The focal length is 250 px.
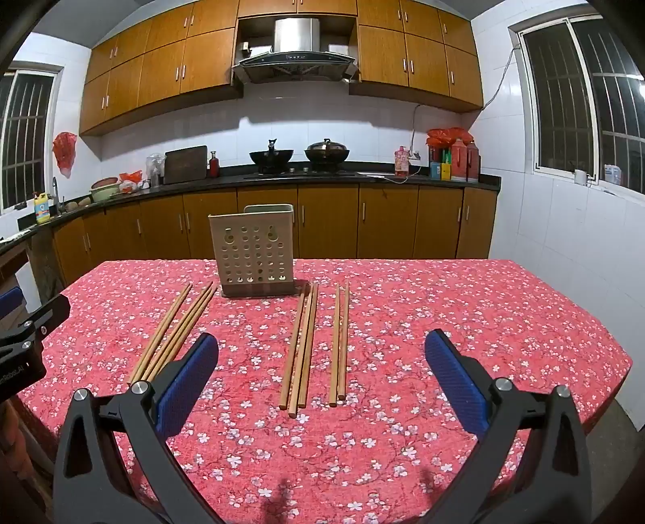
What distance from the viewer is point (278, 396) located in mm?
226

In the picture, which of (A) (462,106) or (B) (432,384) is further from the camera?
(A) (462,106)

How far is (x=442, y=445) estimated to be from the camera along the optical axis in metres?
0.161

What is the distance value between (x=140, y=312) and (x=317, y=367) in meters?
0.321

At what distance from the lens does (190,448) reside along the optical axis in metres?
0.153

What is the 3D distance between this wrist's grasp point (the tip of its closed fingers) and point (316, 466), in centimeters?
13.6

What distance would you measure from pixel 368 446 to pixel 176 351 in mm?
257

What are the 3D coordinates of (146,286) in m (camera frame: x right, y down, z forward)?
(-0.374, 0.052, 0.431)

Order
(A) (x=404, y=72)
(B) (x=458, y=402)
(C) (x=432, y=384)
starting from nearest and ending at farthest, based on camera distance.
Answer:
(B) (x=458, y=402), (C) (x=432, y=384), (A) (x=404, y=72)

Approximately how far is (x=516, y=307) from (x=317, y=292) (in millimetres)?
384

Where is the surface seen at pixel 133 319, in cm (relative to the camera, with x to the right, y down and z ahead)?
(-31.7, 9.7, 32.2)

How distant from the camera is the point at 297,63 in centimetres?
132.8

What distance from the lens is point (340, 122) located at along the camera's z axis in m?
1.856

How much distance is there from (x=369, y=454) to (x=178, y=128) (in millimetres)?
2452

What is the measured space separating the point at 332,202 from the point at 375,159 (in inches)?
31.18

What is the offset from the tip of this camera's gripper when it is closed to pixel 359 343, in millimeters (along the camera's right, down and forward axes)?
(47, 69, 178)

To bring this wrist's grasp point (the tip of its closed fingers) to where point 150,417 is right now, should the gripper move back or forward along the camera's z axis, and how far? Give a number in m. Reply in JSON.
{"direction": "back", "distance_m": 0.078}

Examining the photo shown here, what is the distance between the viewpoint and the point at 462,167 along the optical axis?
1684 mm

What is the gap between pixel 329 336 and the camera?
12.68 inches

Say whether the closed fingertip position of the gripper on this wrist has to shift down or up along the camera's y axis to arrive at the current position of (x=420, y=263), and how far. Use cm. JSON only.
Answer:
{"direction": "up", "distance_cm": 3.3}

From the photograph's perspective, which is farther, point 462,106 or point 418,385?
point 462,106

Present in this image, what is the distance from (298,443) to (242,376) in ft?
0.342

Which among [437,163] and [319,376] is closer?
[319,376]

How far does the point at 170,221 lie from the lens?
145.9cm

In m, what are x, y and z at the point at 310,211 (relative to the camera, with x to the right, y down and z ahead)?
(-0.072, -0.312, 1.538)

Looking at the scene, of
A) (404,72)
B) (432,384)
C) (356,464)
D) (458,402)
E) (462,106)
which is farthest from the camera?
(462,106)

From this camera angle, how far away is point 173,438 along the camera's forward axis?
0.158 metres
